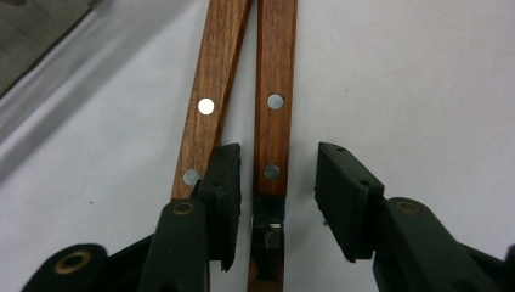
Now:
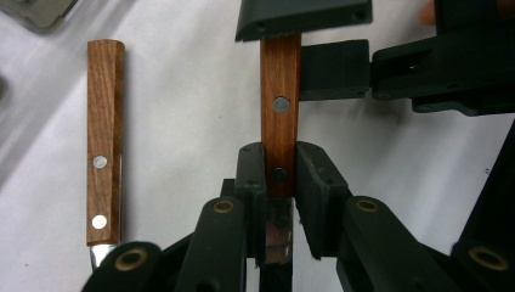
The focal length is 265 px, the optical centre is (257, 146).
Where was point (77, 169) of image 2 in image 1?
[168, 108]
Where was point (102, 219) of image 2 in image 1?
[195, 175]
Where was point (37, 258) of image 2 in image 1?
[103, 198]
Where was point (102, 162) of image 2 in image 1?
[209, 107]
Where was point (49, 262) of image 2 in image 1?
[115, 206]
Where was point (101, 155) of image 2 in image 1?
[209, 98]
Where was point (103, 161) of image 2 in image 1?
[210, 106]
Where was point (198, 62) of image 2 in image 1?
[336, 18]
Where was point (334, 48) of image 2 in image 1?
moved
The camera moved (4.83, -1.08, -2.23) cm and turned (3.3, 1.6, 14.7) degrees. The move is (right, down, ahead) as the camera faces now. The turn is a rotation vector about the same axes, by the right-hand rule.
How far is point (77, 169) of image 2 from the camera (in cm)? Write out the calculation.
In image 1: (168, 108)
Lens distortion: small
Corrected for the turn = (168, 108) rotated by (-3.3, -1.6, -14.7) degrees = (155, 148)
Shift in x = 155 − 77 = 78 px
Pixels from centre = 155 − 257 = -102 px
Depth = (focal length × move right − pixels from centre × move ahead) ÷ shift = (265 × 4.83 − (-102) × (-2.23)) ÷ 78 = (1279.95 − 227.46) ÷ 78 = 1052.49 ÷ 78 = 13.5 cm
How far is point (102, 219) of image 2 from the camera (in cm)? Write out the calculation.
In image 1: (195, 175)
Lens distortion: small
Corrected for the turn = (195, 175) rotated by (-3.3, -1.6, -14.7) degrees = (198, 207)
Shift in x = 198 − 102 = 96 px
Pixels from centre = 198 − 257 = -59 px
Depth = (focal length × move right − pixels from centre × move ahead) ÷ shift = (265 × 4.83 − (-59) × (-2.23)) ÷ 96 = (1279.95 − 131.57) ÷ 96 = 1148.38 ÷ 96 = 12.0 cm
